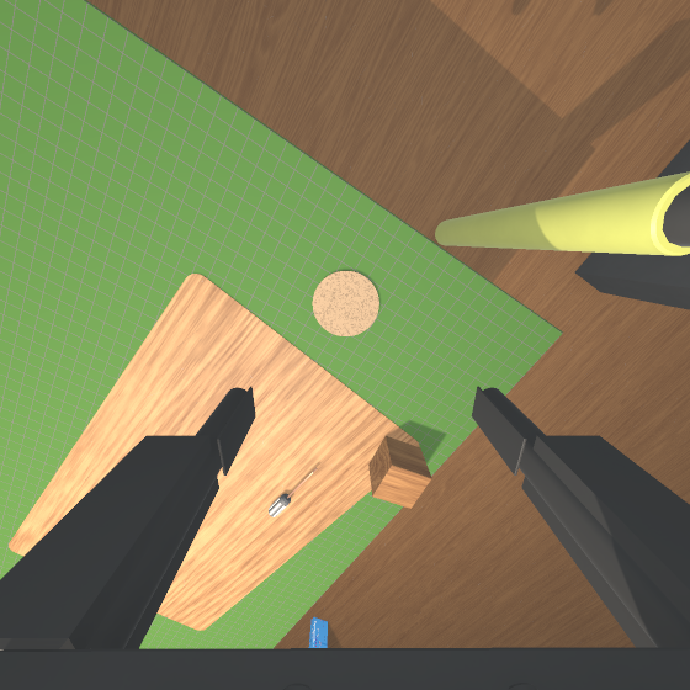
From the end effector's own viewpoint, up or down to point at the screwdriver? Down.
What's the left-right separation from the fingertips to the cube (metres)? Right 0.065 m.
how far do the fingers have to go forward to get to the screwdriver
Answer in metres. 0.223 m.
State the lateral offset of the coaster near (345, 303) with respect to the gripper tips. Answer in metres. Left 0.008 m.
Starting from the current fingertip position, how should the arm move in the gripper frame to reach pixel (90, 216) (metres)? Left 0.307 m, up 0.101 m, forward 0.241 m.
Checking: how far is the cube from my camera right now (metres)? 0.384 m.
How far is pixel (280, 394) from the end effector fingertips (metres)? 0.296 m.
what sideways move puts the gripper in line with the screwdriver (metres)? Left 0.110 m.
